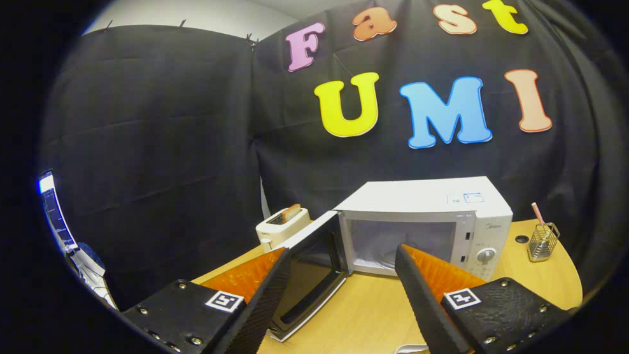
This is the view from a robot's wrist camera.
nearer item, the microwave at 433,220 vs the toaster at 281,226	The microwave
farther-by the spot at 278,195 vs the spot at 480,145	64 centimeters
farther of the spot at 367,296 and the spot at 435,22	The spot at 435,22
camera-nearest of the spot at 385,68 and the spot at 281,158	The spot at 385,68
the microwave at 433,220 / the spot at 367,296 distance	28 centimeters
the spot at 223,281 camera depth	9 centimeters
